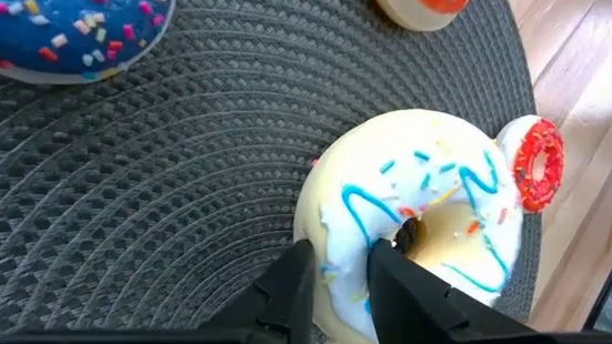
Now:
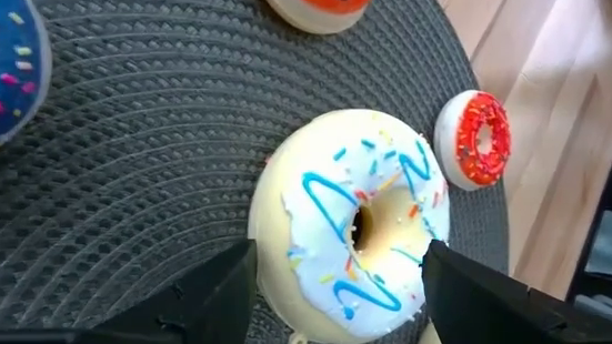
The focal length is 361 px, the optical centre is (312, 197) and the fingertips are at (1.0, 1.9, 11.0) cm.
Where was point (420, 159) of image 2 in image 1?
[486, 171]
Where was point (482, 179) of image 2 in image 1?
[531, 205]
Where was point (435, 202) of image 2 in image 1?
[502, 217]
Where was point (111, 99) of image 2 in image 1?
[212, 53]
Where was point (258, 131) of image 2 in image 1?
[336, 114]
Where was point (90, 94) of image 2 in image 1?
[194, 44]
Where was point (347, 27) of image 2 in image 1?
[437, 28]
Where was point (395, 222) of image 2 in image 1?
[452, 237]
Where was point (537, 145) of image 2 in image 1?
[575, 185]
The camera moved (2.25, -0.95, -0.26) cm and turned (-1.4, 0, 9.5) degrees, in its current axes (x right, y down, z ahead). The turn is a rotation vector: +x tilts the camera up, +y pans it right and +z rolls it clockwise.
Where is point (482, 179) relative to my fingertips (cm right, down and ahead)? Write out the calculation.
In image 1: (531, 205)
Lens distortion: small
Corrected for the turn = (531, 205) rotated by (1.4, 0, -9.5) degrees = (529, 160)
Shift in x = 529 - 482 = 47 px
Pixels from centre = 529 - 312 = 217 px
Depth = (focal length * move right - pixels from centre * move ahead) / shift = (361 * 2.25 - 217 * (-0.26)) / 47 = (812.25 - (-56.42)) / 47 = 868.67 / 47 = 18.5 cm
Right of the camera = (x - centre x) * depth / focal length = (482 - 312) * 18.5 / 361 = 8.7 cm
Down from the camera = (y - centre y) * depth / focal length = (179 - 197) * 18.5 / 361 = -0.9 cm
From the fingertips = (right, down, depth) - fingertips = (8.7, -0.9, 18.5) - (1.0, 1.9, 11.0) = (7.7, -2.8, 7.5) cm
Would closing now pinch that exact spot? no
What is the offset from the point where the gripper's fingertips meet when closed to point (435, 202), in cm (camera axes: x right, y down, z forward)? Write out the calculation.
In image 1: (502, 217)
Lens distortion: small
Corrected for the turn = (502, 217) rotated by (1.4, 0, -9.5) degrees = (502, 177)
Shift in x = 502 - 435 = 67 px
Pixels from centre = 502 - 312 = 190 px
Depth = (focal length * move right - pixels from centre * move ahead) / shift = (361 * 2.25 - 190 * (-0.26)) / 67 = (812.25 - (-49.4)) / 67 = 861.65 / 67 = 12.9 cm
Right of the camera = (x - centre x) * depth / focal length = (435 - 312) * 12.9 / 361 = 4.4 cm
Down from the camera = (y - centre y) * depth / focal length = (202 - 197) * 12.9 / 361 = 0.2 cm
From the fingertips = (right, down, depth) - fingertips = (4.4, 0.2, 12.9) - (1.0, 1.9, 11.0) = (3.4, -1.7, 1.9) cm
Would closing now pinch that exact spot? no
